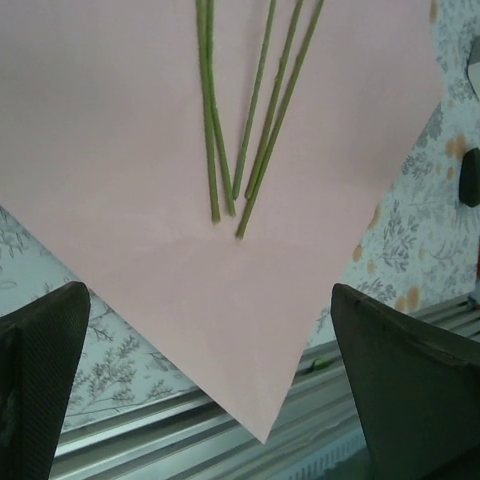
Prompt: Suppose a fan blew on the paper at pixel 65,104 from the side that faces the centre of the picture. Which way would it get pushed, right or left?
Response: left

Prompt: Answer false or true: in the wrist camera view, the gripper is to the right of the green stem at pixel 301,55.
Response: false

